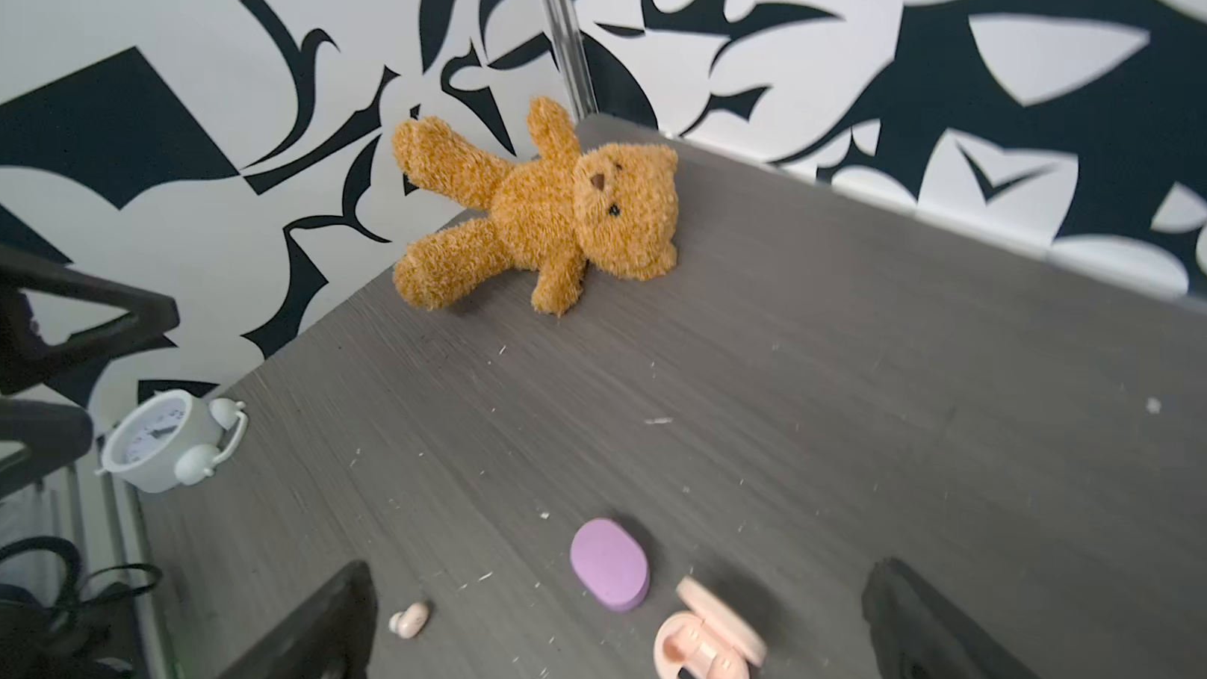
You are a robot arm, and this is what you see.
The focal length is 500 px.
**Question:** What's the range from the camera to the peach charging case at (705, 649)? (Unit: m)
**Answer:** I'd estimate 0.31 m.

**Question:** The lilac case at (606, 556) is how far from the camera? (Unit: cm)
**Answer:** That's 35 cm.

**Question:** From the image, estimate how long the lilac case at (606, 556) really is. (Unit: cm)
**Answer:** Probably 6 cm.

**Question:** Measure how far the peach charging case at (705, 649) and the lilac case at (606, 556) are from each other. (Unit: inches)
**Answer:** Around 3 in.

